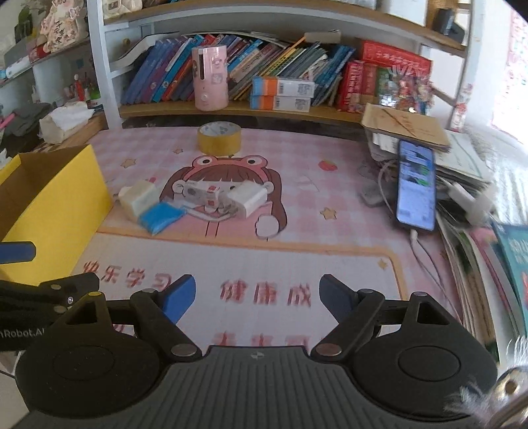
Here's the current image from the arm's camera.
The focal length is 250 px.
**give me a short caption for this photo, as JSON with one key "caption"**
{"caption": "Black gripper over a cluttered desk with a shelf of books behind it"}

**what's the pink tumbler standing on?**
the wooden shelf

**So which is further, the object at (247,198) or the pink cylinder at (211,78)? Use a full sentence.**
Of the two, the object at (247,198) and the pink cylinder at (211,78), the farther is the pink cylinder.

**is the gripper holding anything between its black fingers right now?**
No, there's nothing between the fingers.

